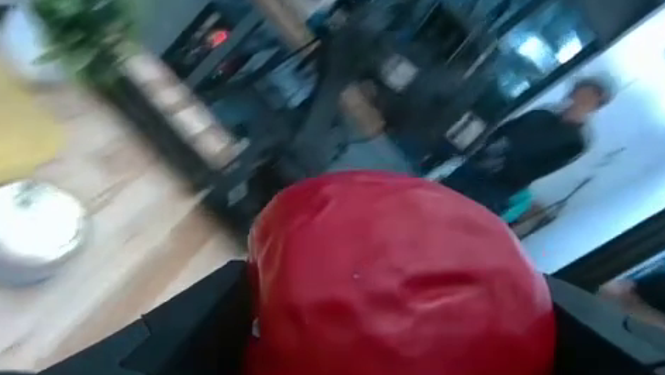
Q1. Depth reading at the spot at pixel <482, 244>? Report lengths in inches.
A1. I'd estimate 3.1 inches.

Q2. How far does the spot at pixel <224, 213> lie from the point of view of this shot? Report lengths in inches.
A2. 25.4 inches.

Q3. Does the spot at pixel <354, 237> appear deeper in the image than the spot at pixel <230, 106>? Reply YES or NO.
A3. NO.

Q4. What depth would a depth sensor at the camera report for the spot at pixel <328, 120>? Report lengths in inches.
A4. About 25.9 inches.

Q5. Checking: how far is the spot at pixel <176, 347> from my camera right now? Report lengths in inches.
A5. 2.5 inches or so.

